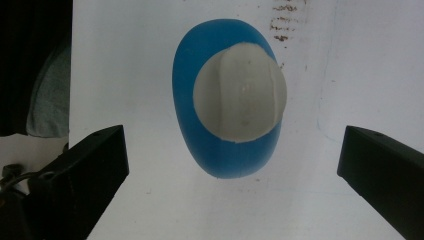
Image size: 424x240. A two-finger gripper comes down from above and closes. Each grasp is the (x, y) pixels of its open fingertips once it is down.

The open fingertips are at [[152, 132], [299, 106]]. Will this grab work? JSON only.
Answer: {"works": true}

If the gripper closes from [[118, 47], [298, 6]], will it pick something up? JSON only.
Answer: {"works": false, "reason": "slips"}

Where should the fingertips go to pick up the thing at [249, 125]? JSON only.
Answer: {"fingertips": [[153, 110], [291, 95]]}

